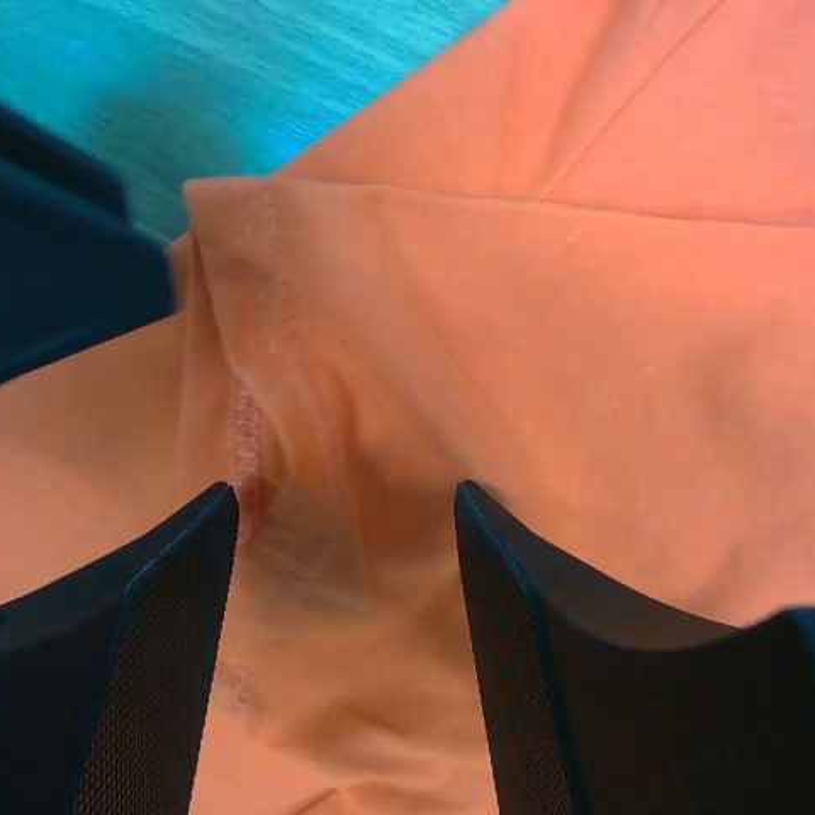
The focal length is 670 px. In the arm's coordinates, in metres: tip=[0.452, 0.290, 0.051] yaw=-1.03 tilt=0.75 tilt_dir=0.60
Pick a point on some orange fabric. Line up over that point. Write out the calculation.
Orange fabric: at (588, 275)
Spot straight below the gripper: (348, 483)
Offset right in the image ≈ 0.055 m
Offset up in the image ≈ 0.050 m
Image right, in the arm's axes = (cos(yaw), sin(yaw)) = (cos(-1.03), sin(-1.03)) = (0.515, -0.857)
Image up, in the arm's axes = (-sin(yaw), cos(yaw)) = (0.857, 0.515)
Move = offset right × image right + offset up × image up = 0.055 × (0.515, -0.857) + 0.050 × (0.857, 0.515) = (0.071, -0.021) m
New position = tip + move = (0.452, 0.290) + (0.071, -0.021) = (0.523, 0.269) m
Distance to move = √(0.071² + (-0.021)²) = 0.074 m
Lined up to begin with (within 0.02 m)? 0.074 ≥ 0.02, so no
